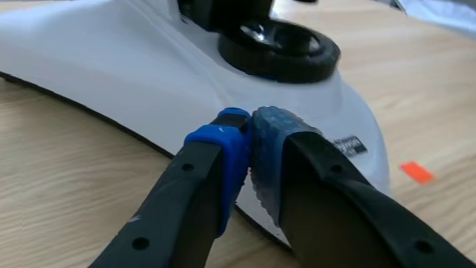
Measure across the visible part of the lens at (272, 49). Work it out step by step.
Real size ≈ 6.0 cm
Endpoints: (219, 36), (335, 65)
Apparent size = √((335 − 219)² + (65 − 36)²) = 120 px
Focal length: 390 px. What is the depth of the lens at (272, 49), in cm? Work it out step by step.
Distance = focal length × real size ÷ apparent size = 390 × 6.0 ÷ 120 = 19.5 cm
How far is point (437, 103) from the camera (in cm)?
38.5
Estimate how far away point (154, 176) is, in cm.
23.0
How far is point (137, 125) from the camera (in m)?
0.231
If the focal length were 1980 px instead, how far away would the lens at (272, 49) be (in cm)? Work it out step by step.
Distance = focal length × real size ÷ apparent size = 1980 × 6.0 ÷ 120 = 99.0 cm
